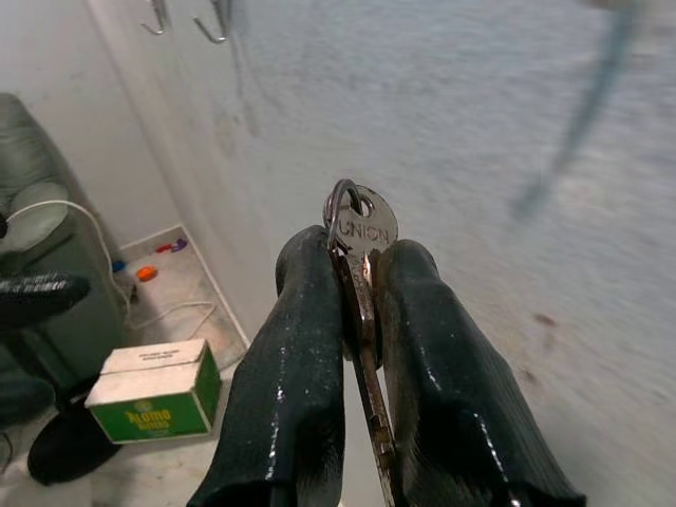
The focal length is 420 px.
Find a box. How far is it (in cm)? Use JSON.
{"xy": [156, 394], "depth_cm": 94.7}
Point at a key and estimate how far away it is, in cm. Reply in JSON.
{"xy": [361, 226], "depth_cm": 10.8}
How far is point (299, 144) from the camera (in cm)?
25.0
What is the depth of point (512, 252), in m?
0.131
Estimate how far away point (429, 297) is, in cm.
7.1
